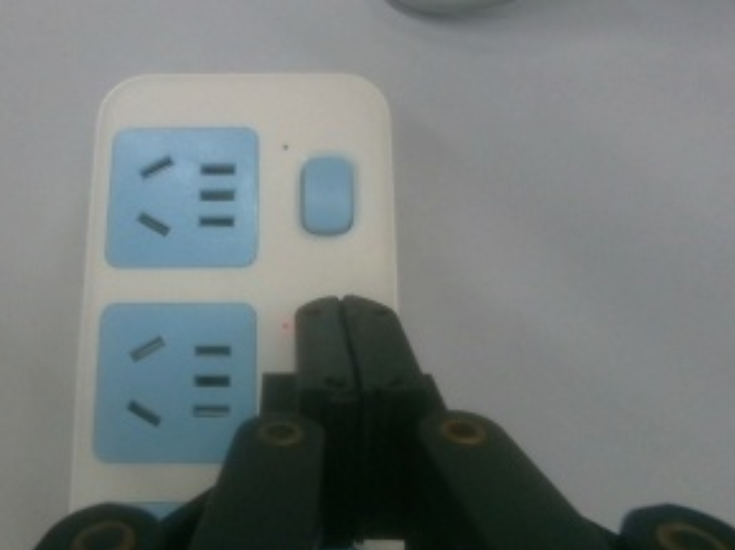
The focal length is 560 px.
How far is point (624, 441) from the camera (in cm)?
14.9
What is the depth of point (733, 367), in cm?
15.3
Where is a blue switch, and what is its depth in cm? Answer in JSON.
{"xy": [326, 194], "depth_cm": 12.6}
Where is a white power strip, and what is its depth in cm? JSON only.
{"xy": [245, 273], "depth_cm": 12.3}
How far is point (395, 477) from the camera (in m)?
0.079
